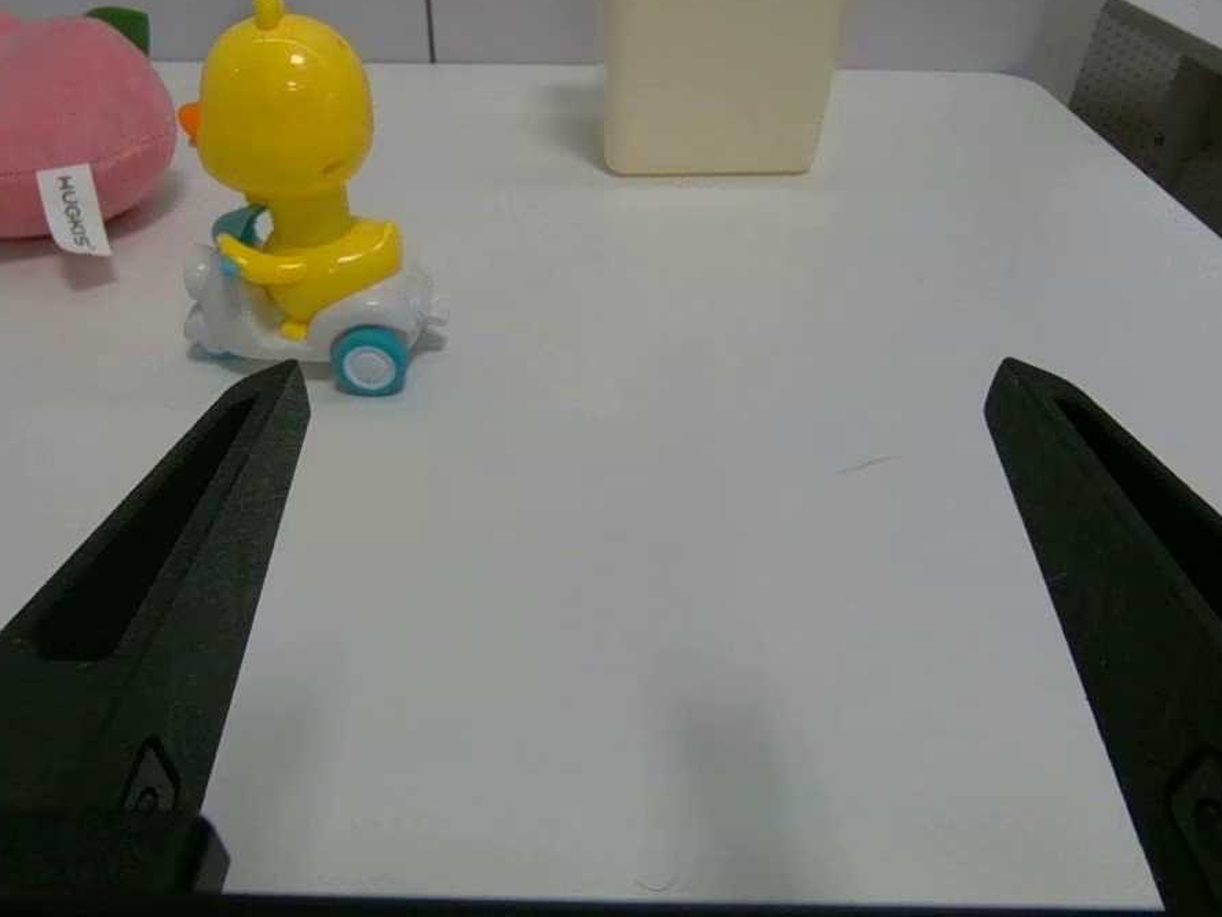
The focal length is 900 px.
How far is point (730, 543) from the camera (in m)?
0.257
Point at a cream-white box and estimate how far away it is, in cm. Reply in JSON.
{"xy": [719, 51], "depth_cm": 42.7}
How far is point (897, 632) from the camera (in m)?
0.232
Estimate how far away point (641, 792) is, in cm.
19.8
